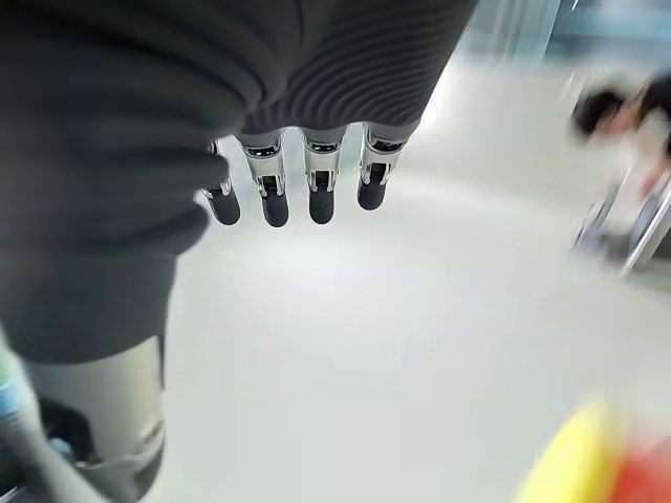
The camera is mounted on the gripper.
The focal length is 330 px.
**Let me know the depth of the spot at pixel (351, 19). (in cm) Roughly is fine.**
6 cm

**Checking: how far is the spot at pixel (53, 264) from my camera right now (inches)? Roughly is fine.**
2 in

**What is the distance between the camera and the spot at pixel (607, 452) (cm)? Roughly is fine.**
16 cm

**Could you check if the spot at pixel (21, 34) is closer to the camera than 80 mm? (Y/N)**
Y

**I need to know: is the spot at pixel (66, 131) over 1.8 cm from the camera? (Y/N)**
Y

